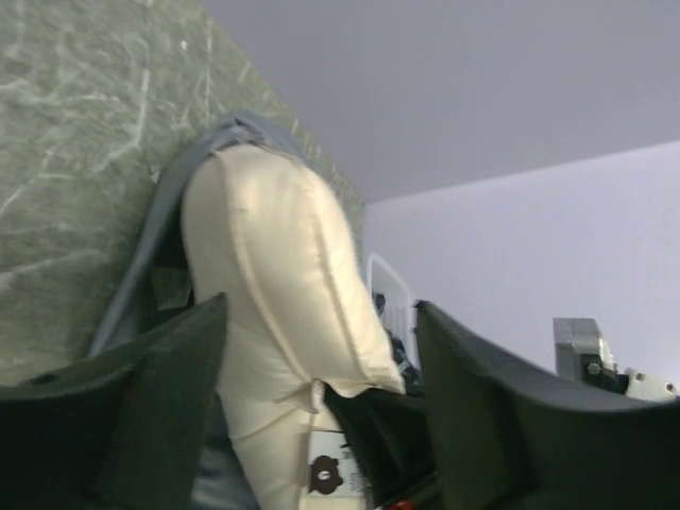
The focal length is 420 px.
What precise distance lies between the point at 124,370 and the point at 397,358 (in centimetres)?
78.5

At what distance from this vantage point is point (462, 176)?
38.06 inches

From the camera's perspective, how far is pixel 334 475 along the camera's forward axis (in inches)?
10.38

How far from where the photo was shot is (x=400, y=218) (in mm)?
1038

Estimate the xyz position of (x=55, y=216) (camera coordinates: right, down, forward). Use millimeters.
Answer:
(-241, -35, 351)

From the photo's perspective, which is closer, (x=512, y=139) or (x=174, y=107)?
(x=174, y=107)

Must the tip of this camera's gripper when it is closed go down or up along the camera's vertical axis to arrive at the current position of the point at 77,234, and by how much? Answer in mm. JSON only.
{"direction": "up", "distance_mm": 38}

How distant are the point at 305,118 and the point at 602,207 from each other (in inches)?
24.75

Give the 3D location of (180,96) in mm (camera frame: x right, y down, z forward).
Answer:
(-195, -199, 508)

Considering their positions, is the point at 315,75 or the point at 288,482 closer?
the point at 288,482

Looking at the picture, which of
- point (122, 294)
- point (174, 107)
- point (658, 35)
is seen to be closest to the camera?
point (122, 294)

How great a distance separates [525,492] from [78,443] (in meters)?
0.070

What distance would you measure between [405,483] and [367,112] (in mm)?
664

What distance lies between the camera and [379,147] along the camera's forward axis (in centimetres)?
87.2

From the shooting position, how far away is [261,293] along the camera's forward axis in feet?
0.751

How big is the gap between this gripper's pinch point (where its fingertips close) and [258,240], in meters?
0.083

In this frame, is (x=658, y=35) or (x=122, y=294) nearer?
(x=122, y=294)

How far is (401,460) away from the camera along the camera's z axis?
0.255m

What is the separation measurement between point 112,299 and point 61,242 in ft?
0.221

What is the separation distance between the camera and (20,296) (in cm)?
31.8

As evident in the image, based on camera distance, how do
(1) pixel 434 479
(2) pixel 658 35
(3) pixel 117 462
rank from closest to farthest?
(3) pixel 117 462 < (1) pixel 434 479 < (2) pixel 658 35

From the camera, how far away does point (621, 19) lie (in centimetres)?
58.3

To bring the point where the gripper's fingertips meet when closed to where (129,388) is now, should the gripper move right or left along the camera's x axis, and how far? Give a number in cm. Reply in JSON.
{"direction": "left", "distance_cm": 3.3}

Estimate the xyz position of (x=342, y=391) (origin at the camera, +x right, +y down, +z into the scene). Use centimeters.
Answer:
(0.3, 8.6, 26.8)

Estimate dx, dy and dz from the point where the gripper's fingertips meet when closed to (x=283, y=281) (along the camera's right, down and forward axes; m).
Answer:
(-0.024, -0.005, 0.075)

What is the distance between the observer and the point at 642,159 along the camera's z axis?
842mm

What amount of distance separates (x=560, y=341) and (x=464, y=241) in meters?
0.743
